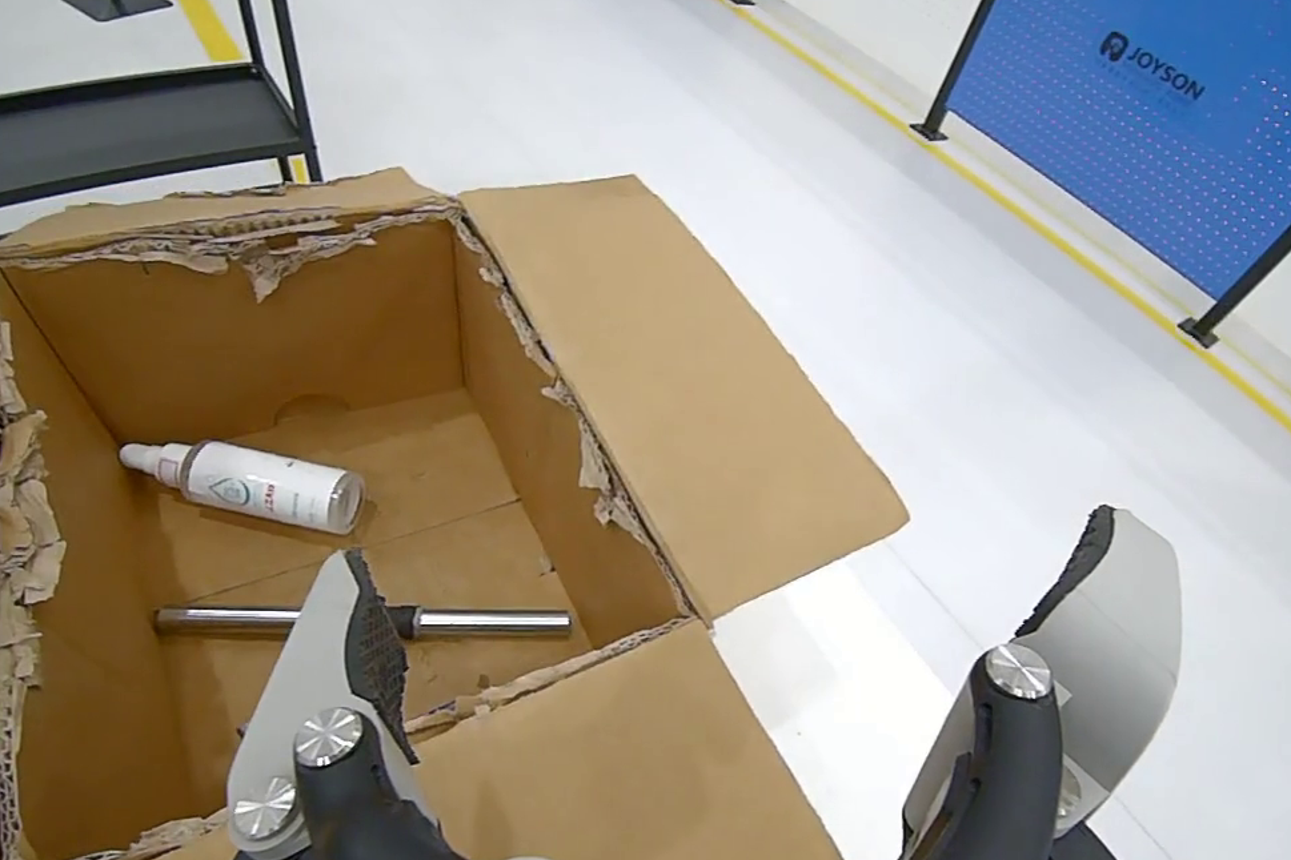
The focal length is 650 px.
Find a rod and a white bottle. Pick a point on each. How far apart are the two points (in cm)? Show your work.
Rod: at (417, 625), depth ≈ 39.3 cm
White bottle: at (216, 473), depth ≈ 39.3 cm
Gap in the image plane ≈ 15.4 cm
Depth gap = 39.3 − 39.3 = 0.0 cm
Straight-line distance = √(gap in the image plane² + depth gap²) = √(15.4² + 0.0²) = 15.4 cm
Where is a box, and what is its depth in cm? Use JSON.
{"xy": [565, 414], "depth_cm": 32.2}
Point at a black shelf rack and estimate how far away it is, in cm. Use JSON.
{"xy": [27, 145], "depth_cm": 104.4}
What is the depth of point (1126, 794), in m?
1.137
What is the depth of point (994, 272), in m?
2.105
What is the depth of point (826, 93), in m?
2.620
